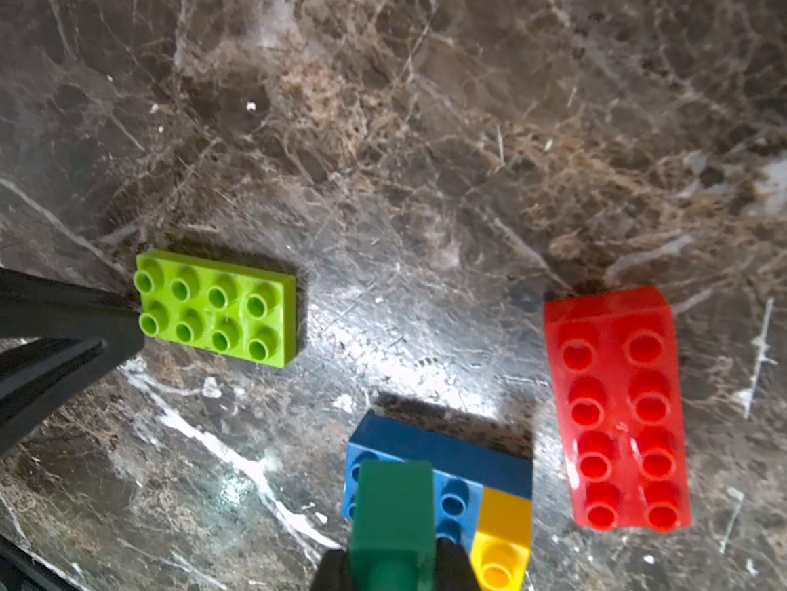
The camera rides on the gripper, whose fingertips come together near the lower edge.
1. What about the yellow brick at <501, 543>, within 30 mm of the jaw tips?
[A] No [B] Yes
A
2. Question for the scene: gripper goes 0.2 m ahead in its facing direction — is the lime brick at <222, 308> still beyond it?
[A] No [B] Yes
A
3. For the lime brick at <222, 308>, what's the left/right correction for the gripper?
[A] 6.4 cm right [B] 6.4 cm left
B
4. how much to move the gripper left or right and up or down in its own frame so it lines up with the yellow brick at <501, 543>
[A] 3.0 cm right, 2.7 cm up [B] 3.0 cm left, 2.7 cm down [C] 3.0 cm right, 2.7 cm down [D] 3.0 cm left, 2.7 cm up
C
